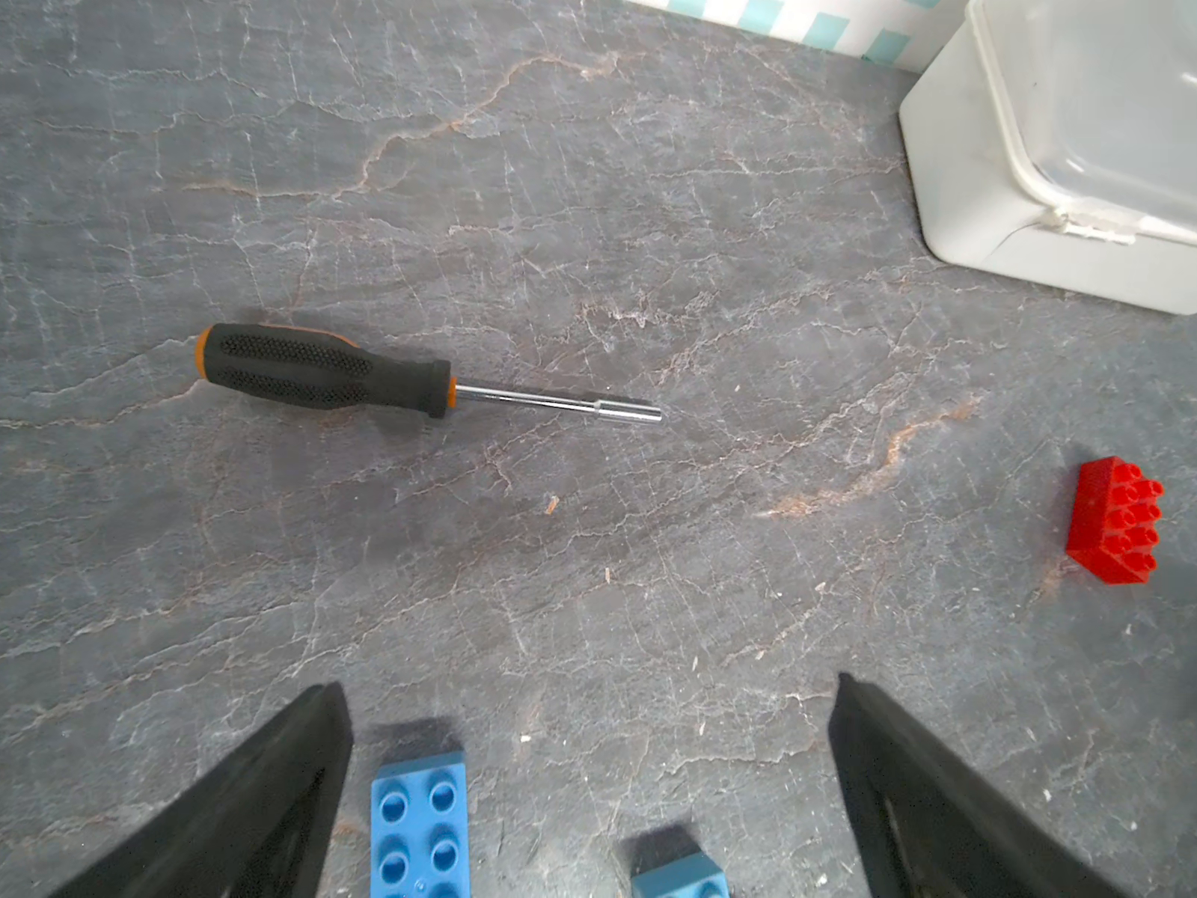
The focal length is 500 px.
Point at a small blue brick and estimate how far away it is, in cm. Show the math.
Location: (421, 790)
Opposite edges: (371, 825), (467, 825)
Size in pixels = 467 - 371 = 96 px
Real size ≈ 3.2 cm
Depth = focal length × real size / size in pixels = 500 × 3.2 / 96 = 16.7 cm
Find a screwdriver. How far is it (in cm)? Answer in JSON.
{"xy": [297, 366], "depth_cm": 19.4}
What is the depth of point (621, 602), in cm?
22.5
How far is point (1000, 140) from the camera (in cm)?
28.8
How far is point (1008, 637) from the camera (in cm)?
26.7
